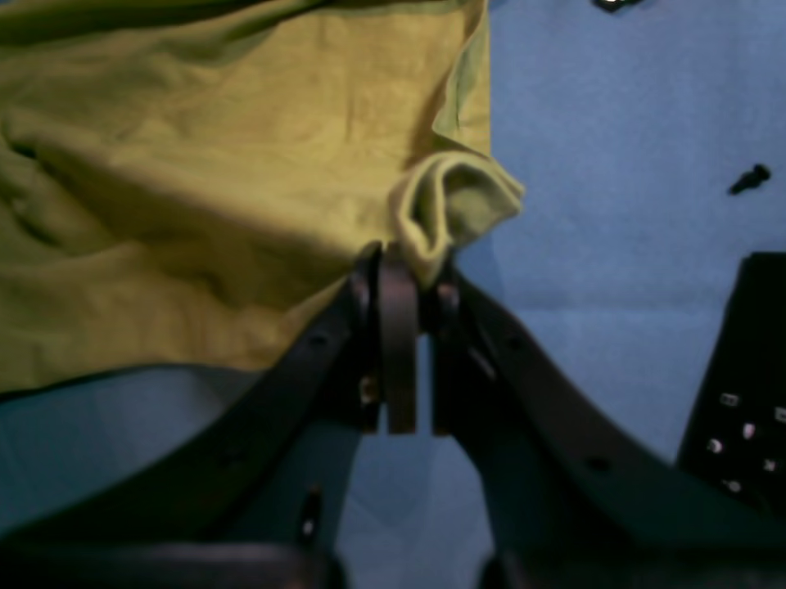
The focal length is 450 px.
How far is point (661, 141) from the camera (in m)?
0.23
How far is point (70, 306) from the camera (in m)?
0.22
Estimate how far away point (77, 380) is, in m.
0.22
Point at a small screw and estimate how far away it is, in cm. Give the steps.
Location: (759, 174)
Edges: (731, 194), (767, 168)
Size in pixels = √((767 - 731)² + (194 - 168)²) = 44 px
Real size ≈ 2.1 cm
Depth = focal length · real size / size in pixels = 450 · 2.1 / 44 = 21.5 cm
